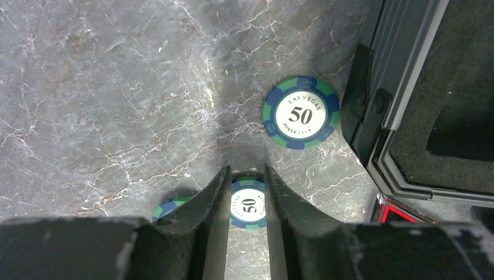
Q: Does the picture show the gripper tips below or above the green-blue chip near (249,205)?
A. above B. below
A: A
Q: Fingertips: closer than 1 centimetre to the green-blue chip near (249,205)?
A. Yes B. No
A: B
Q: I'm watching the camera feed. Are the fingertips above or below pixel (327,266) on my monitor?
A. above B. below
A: A
